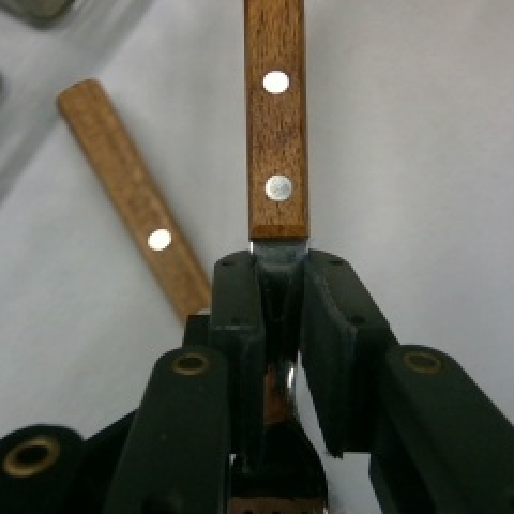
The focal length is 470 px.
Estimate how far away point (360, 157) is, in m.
0.155
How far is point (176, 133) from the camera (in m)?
0.160
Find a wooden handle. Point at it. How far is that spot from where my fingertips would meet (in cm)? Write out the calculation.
Where the fingertips would meet: at (279, 288), depth: about 11.4 cm
Wooden handle: at (86, 108), depth: about 14.9 cm
Ahead = object depth - fingertip depth = 14.9 - 11.4 = 3.5 cm
Right of the fingertips: about -5.9 cm
Down from the fingertips: about -5.6 cm
Distance = sqrt(ahead^2 + right^2 + down^2) = sqrt(3.5^2 + (-5.9)^2 + (-5.6)^2) = 8.9 cm
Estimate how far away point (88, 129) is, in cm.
14.8
